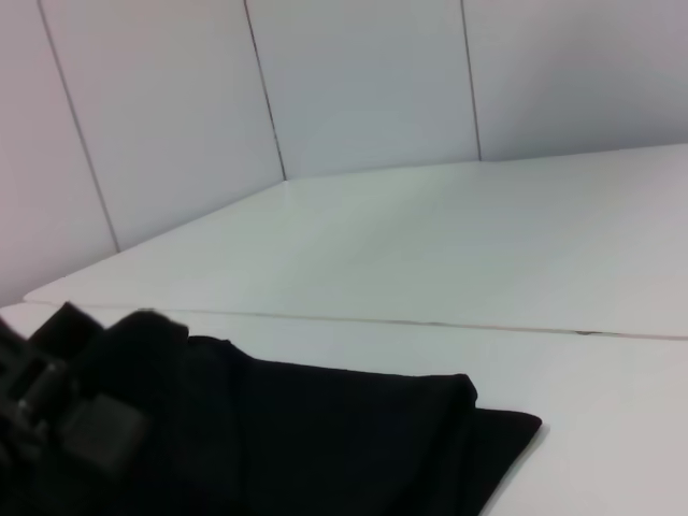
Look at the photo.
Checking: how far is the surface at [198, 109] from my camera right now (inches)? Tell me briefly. Estimated at 43.7 inches.
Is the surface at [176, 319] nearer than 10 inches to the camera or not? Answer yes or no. no
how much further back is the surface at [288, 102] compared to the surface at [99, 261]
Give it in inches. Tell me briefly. By about 10.1 inches.
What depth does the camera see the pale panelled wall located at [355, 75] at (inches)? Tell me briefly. The depth is 44.5 inches.
